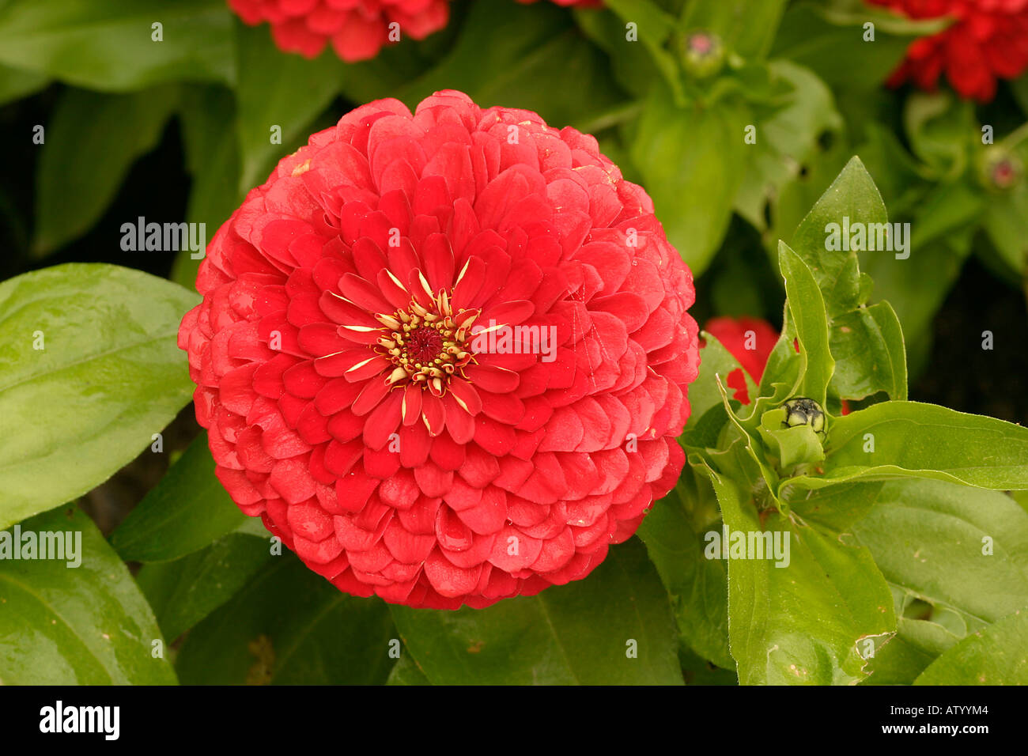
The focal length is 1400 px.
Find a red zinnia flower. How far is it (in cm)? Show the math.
Position in the image: (417, 367)
Edge pixels: (281, 161), (606, 548)
Size in pixels = √((606 - 281)² + (548 - 161)²) = 505 px
Real size ≈ 9.5 cm
Distance from the camera = focal length × real size / size in pixels = 1400 × 9.5 / 505 = 26.3 cm
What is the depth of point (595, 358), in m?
0.26
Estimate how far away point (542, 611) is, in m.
0.31
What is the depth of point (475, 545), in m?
0.26
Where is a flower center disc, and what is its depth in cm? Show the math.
Position in the image: (427, 342)
Edge pixels: (389, 376), (477, 310)
Size in pixels = √((477 - 389)² + (376 - 310)²) = 110 px
Real size ≈ 2.2 cm
Distance from the camera = focal length × real size / size in pixels = 1400 × 2.2 / 110 = 28.0 cm
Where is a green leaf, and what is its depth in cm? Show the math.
Position in the image: (555, 632)
Edge pixels: (407, 648), (672, 619)
Size in pixels = √((672 - 407)² + (648 - 619)²) = 267 px
Real size ≈ 5.8 cm
Distance from the camera = focal length × real size / size in pixels = 1400 × 5.8 / 267 = 30.4 cm
